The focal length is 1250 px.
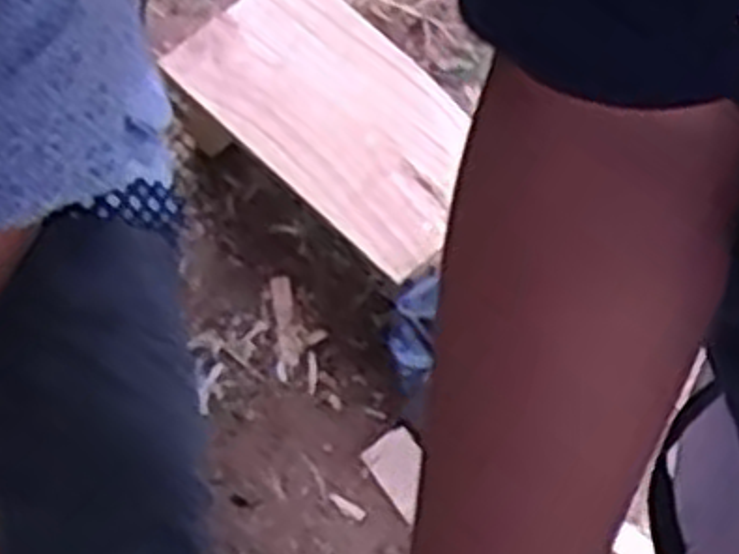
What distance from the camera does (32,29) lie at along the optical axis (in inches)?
36.90

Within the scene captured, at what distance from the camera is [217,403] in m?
1.325

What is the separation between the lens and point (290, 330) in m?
1.363

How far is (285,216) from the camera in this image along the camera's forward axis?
55.27 inches

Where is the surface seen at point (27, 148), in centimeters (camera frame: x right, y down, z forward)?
(-25.3, -9.5, 99.9)

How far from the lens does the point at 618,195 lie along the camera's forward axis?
0.394 metres

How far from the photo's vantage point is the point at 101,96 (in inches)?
40.20

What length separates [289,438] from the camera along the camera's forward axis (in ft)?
4.305

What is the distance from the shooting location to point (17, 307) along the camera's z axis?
105.3 cm

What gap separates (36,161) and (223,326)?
395 millimetres

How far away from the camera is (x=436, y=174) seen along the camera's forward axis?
1285 mm

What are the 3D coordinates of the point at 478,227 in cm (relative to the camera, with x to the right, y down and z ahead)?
(3.7, -1.6, 41.9)

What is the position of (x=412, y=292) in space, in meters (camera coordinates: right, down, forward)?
(0.043, 0.016, 1.198)
